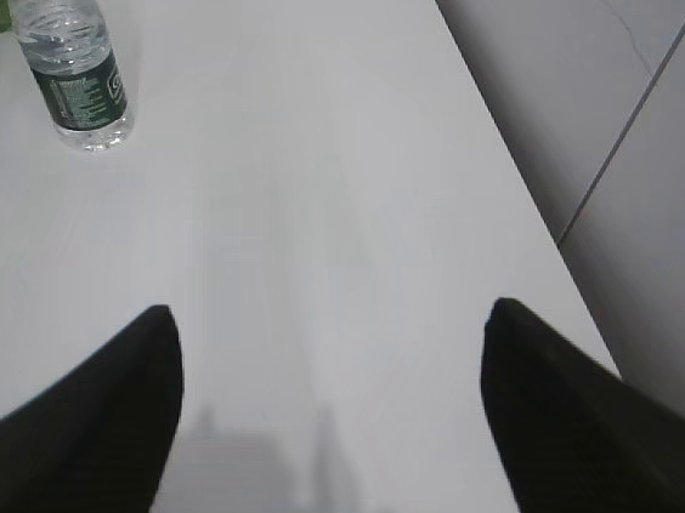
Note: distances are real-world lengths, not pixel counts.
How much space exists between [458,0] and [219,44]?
263 millimetres

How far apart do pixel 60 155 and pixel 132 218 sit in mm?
89

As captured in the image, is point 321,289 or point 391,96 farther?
point 391,96

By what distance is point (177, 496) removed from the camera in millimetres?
326

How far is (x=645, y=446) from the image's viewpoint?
0.237 feet

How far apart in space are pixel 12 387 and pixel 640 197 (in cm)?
41.3

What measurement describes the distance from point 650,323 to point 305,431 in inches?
9.69

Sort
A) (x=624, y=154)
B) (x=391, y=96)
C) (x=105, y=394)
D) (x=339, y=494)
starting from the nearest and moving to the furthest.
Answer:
1. (x=105, y=394)
2. (x=339, y=494)
3. (x=624, y=154)
4. (x=391, y=96)

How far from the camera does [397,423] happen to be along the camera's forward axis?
0.355m

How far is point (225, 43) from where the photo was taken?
546mm

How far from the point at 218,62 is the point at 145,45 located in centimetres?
7.1

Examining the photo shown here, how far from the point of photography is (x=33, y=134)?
18.47 inches

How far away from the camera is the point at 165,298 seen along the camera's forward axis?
39.2 centimetres

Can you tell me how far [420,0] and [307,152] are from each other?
24.4 cm

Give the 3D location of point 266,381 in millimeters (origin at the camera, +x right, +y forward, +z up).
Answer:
(-46, 365, -75)

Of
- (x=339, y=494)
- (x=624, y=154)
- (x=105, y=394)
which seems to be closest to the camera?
(x=105, y=394)

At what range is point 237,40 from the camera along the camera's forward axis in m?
0.549

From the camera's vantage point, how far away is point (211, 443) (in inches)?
13.51

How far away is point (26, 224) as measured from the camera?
0.420m

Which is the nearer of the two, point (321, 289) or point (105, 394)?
point (105, 394)

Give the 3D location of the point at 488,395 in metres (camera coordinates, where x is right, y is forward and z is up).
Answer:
(0.029, 0.119, -0.027)

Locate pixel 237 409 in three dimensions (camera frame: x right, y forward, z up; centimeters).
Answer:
(-6.1, 35.5, -8.9)

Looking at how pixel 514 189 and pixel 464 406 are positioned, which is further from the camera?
pixel 514 189
